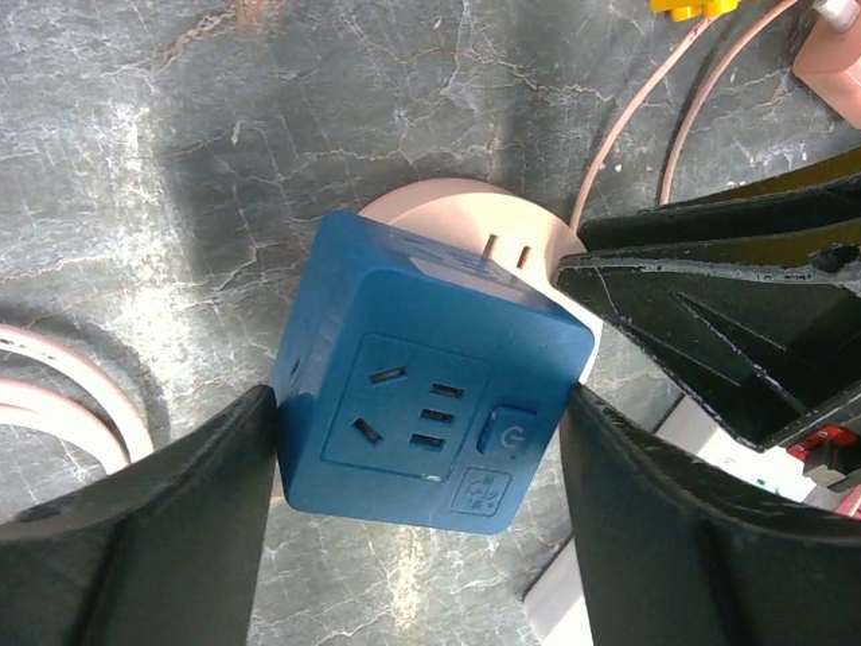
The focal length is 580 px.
<question>how far left or right do the fingers have to go to be in line with the blue cube socket</question>
<answer>Right: 0.003 metres</answer>
<question>I want to know how far the blue cube socket is from the camera.
A: 0.056 metres B: 0.264 metres C: 0.122 metres</question>
<answer>C</answer>
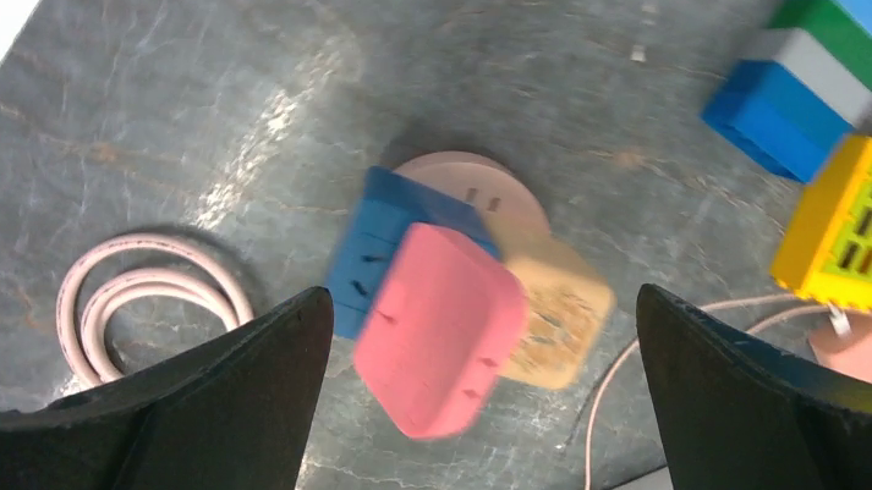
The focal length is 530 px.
<question>how far left or right do the fingers have to go to be in line with the pink charger at column 447, row 319</question>
<answer>Left: 0.012 metres</answer>
<question>I want to know how far the pink charger at column 447, row 319 is from the camera.
A: 0.307 metres B: 0.176 metres C: 0.537 metres</question>
<answer>B</answer>
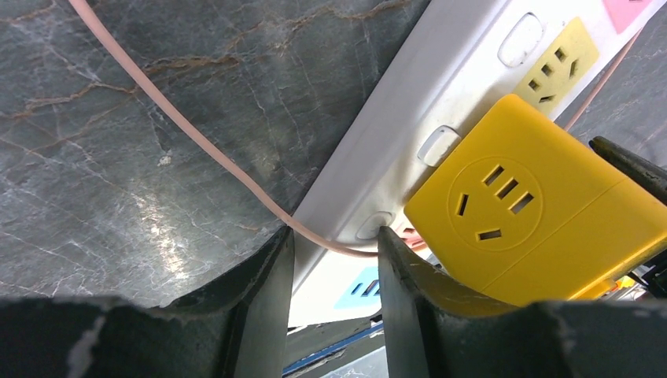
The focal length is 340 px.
<question>how far left or right do the fingers have to go to be in line with the white socket strip
A: right: 0.036 metres B: left: 0.036 metres</question>
<answer>A</answer>
<question>I want to know how far the white socket strip is from the camera.
A: 0.197 metres B: 0.107 metres</question>
<answer>B</answer>
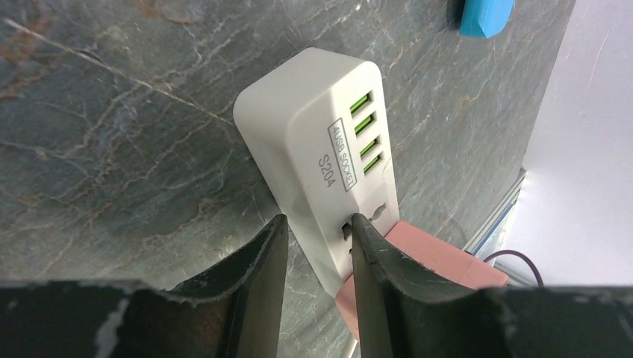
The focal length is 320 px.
<question>I want to know how far the white power strip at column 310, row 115 is from the camera.
A: 0.180 metres B: 0.562 metres C: 0.102 metres D: 0.319 metres</question>
<answer>C</answer>
